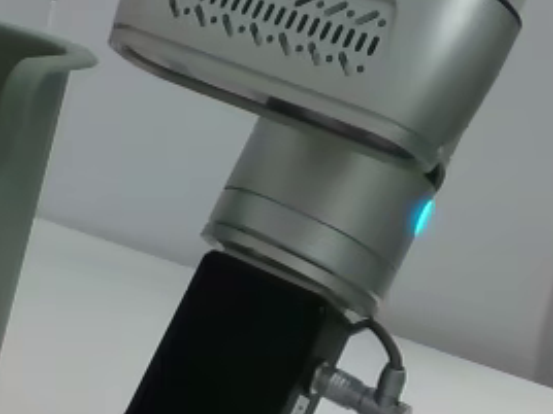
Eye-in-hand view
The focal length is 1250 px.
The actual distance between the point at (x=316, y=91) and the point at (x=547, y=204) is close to 0.562 m.
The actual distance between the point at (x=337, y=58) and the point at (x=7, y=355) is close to 0.379 m.
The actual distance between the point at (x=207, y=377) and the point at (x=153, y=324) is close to 0.420 m.
